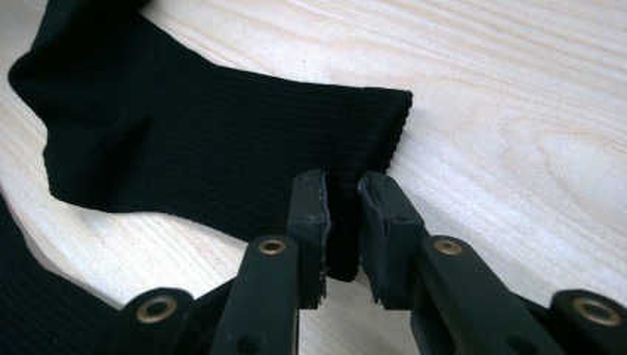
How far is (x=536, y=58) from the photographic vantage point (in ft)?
0.445

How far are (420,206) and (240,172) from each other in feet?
0.226

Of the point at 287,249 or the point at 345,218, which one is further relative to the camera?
the point at 345,218

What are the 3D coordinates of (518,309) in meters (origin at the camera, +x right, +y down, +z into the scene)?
(0.033, 0.022, 0.052)

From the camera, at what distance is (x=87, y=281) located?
13.2 centimetres

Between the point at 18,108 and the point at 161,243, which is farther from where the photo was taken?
the point at 18,108

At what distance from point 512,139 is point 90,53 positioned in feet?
0.703

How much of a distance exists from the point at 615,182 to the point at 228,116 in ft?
0.489

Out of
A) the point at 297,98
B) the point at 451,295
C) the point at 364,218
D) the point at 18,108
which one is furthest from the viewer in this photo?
the point at 18,108

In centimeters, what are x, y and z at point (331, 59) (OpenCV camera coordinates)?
(0.9, -5.6, 15.3)

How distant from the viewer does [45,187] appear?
15.3 centimetres

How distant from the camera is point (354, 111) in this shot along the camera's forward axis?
116 millimetres

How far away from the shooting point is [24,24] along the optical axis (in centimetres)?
20.1

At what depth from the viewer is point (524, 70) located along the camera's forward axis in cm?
13.5

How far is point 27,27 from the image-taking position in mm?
200

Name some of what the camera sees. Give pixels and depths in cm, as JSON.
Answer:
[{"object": "sock", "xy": [222, 159], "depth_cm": 12.6}]

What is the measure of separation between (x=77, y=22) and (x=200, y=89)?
85 mm

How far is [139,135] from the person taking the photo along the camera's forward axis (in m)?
0.147
